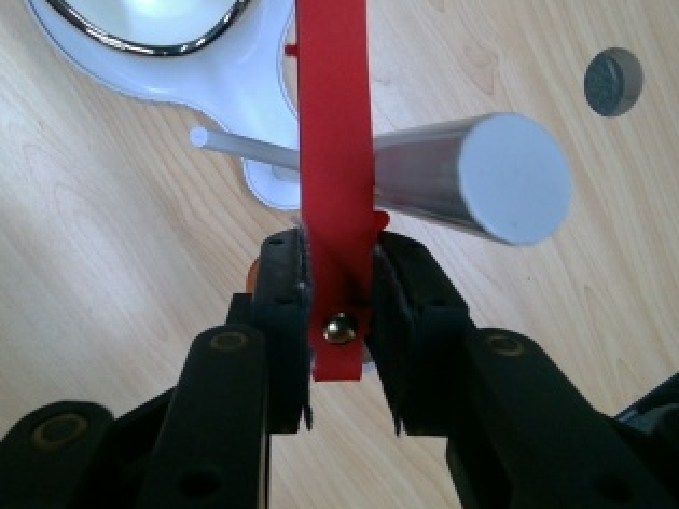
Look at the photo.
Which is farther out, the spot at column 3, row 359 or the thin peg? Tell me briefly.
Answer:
The spot at column 3, row 359 is more distant.
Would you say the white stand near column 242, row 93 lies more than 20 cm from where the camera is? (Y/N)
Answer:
Y
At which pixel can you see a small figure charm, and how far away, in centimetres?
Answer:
The camera can't see the small figure charm from here.
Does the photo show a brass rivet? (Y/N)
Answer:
Y
